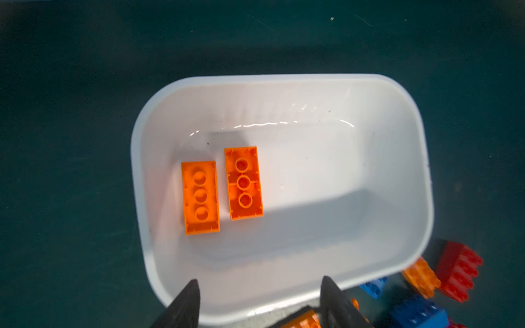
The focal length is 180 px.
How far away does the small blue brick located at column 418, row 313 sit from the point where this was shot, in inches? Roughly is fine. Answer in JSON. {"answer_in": 8}
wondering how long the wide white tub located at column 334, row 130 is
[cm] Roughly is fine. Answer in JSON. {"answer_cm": 24}
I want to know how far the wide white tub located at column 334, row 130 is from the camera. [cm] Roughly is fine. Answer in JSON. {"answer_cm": 21}
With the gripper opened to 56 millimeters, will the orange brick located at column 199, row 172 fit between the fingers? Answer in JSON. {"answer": true}
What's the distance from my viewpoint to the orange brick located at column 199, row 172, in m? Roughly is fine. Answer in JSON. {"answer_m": 0.17}
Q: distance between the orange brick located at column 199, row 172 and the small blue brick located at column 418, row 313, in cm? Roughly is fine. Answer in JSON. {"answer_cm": 29}
